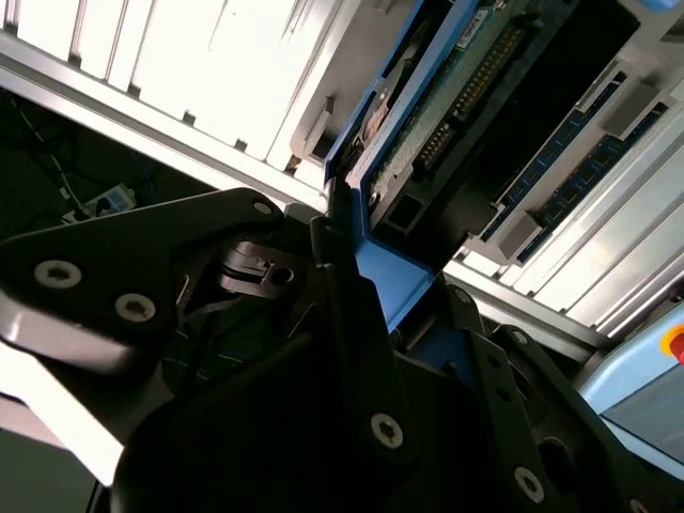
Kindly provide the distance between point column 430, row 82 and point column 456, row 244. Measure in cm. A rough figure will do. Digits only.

6

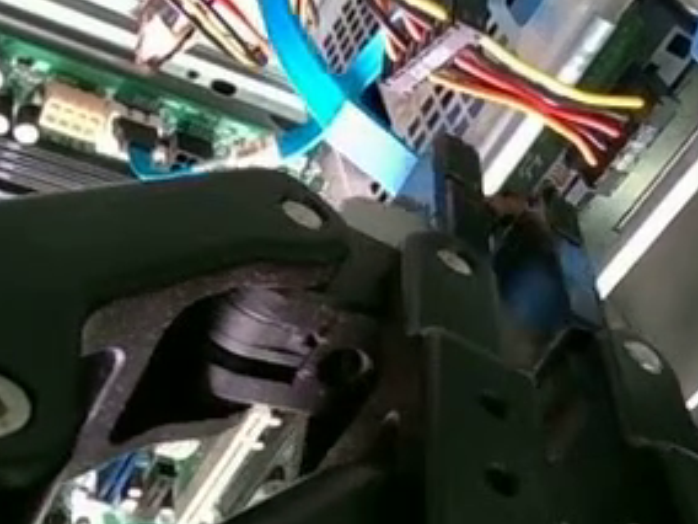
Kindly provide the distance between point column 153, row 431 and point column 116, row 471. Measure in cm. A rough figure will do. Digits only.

36

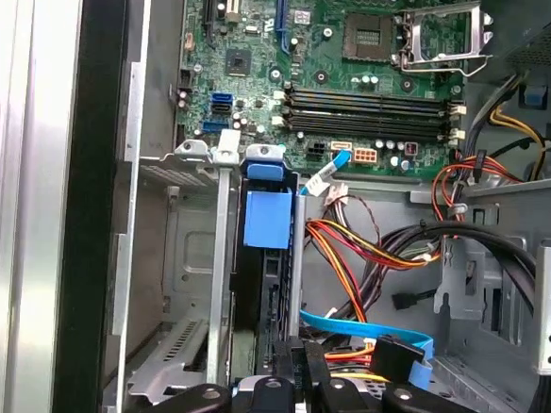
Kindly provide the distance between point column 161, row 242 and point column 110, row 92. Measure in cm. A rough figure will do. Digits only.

17

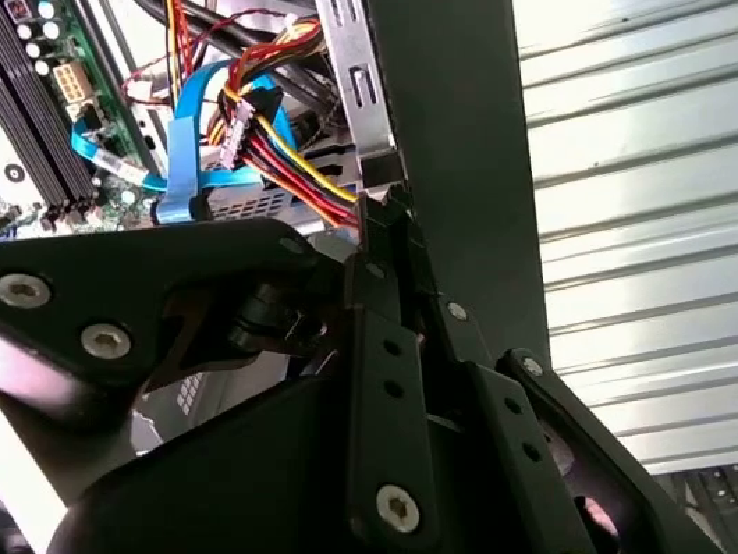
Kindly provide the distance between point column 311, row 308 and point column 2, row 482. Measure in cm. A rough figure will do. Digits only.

6

